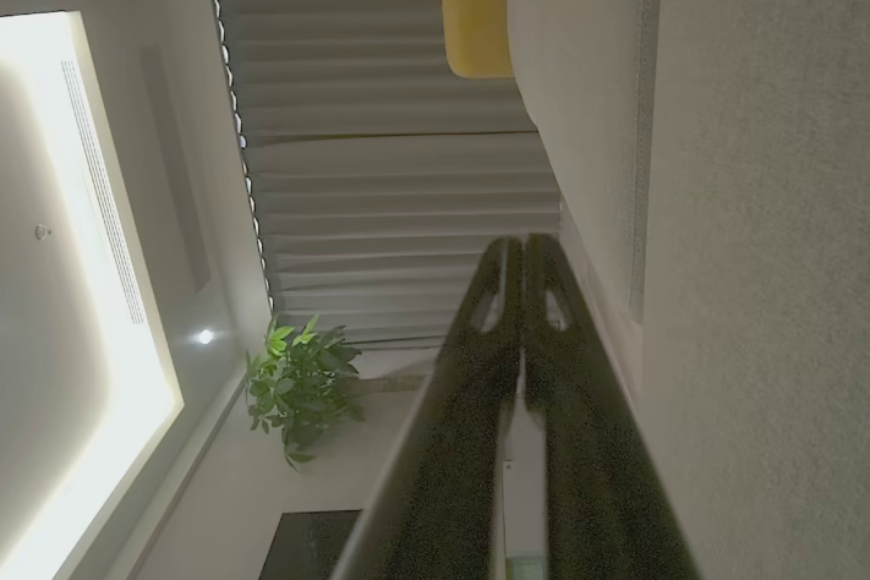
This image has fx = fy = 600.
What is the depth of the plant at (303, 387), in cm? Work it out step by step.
Real span ~ 76.2 cm
Endpoints: (301, 328), (307, 461)
Span in the image = sqrt((307 - 301)**2 + (461 - 328)**2) = 133 px
Distance from the camera = focal length * real span / span in the image = 600 * 76.2 / 133 = 343.8 cm
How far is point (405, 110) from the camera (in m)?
3.861
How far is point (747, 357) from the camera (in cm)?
26.0
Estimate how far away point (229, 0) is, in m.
3.591
